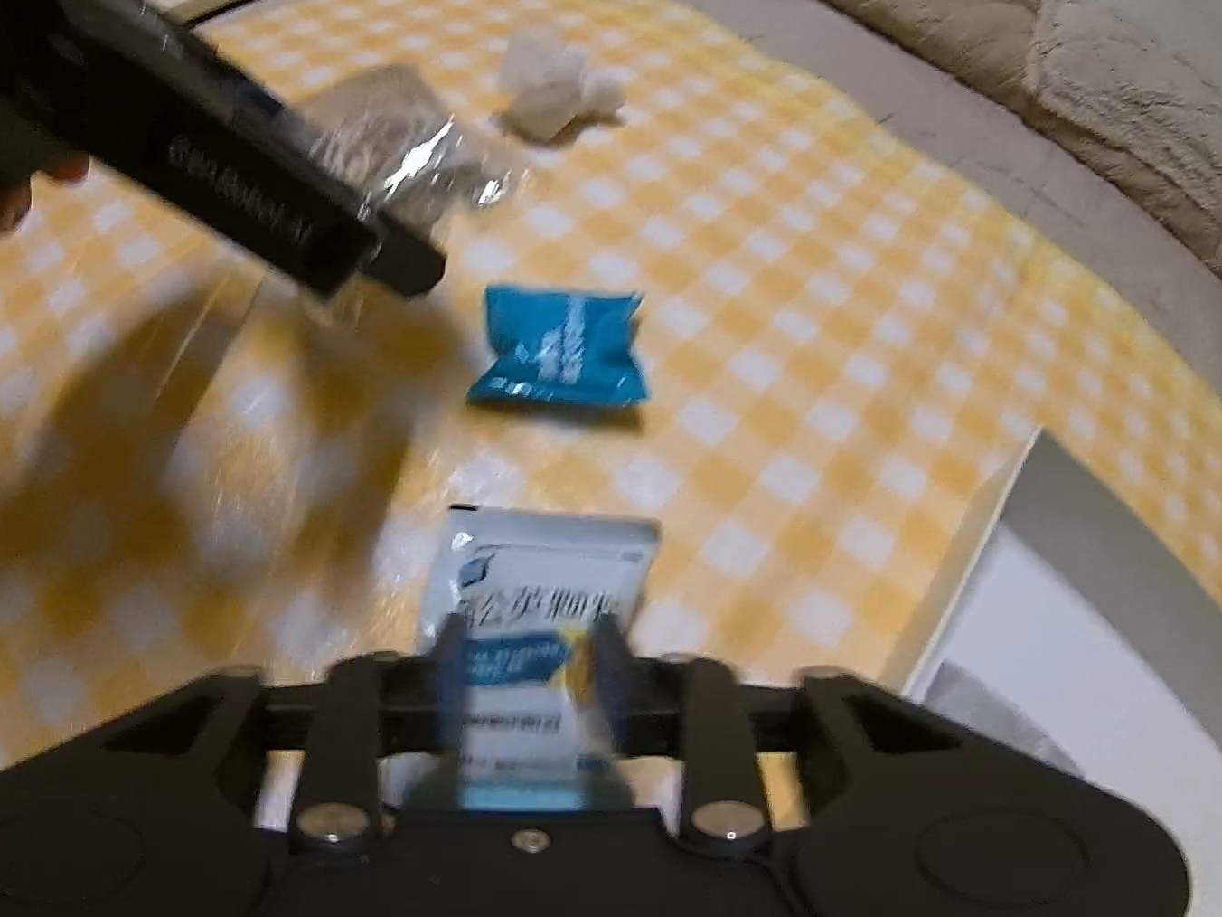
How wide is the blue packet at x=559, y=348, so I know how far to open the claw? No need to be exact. ~6 centimeters
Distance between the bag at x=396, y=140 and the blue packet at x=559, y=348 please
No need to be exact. ~10 centimeters
